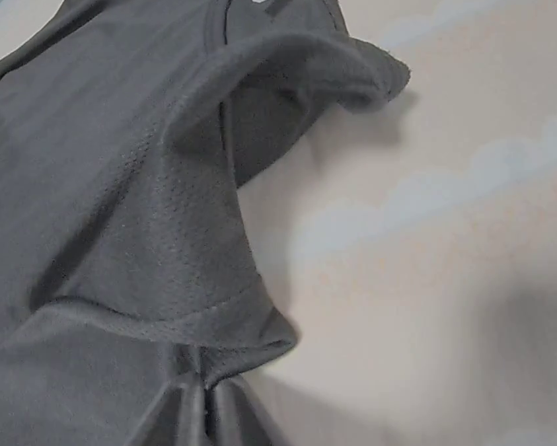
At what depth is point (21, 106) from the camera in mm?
224

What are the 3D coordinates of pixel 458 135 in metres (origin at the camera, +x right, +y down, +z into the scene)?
(0.061, -0.028, 0.109)

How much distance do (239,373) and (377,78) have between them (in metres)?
0.095

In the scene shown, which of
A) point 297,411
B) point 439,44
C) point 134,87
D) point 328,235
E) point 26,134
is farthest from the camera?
point 26,134

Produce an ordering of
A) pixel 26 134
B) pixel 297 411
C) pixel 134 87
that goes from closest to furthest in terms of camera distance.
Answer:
1. pixel 297 411
2. pixel 134 87
3. pixel 26 134

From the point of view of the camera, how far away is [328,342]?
9.3 cm

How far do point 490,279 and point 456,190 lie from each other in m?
0.028

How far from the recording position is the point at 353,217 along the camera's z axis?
0.108 m

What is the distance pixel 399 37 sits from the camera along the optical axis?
0.136 m

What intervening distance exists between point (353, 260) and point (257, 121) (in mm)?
55

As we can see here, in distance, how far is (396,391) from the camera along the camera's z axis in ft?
0.273

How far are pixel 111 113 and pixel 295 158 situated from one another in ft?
0.370

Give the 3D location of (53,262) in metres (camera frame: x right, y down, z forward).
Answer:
(-0.092, 0.018, 0.122)

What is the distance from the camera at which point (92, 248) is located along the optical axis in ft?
0.403

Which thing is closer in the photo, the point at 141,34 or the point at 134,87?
the point at 134,87

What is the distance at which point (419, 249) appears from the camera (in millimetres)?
98

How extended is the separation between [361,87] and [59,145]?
17.2 centimetres

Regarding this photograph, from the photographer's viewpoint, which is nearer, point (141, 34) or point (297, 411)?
point (297, 411)

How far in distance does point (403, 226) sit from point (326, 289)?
0.029 metres

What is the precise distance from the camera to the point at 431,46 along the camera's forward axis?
12.9 cm

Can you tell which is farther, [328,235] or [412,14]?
[412,14]

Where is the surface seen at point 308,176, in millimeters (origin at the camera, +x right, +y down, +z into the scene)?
(11, -16, 120)

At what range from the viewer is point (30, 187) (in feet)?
0.547
